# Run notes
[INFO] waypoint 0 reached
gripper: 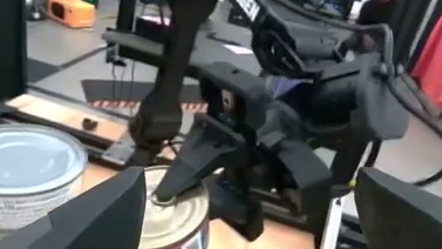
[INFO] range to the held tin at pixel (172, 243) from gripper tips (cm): 18
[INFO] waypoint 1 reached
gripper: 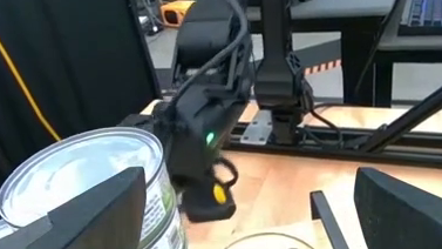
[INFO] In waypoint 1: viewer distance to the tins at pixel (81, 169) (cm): 20
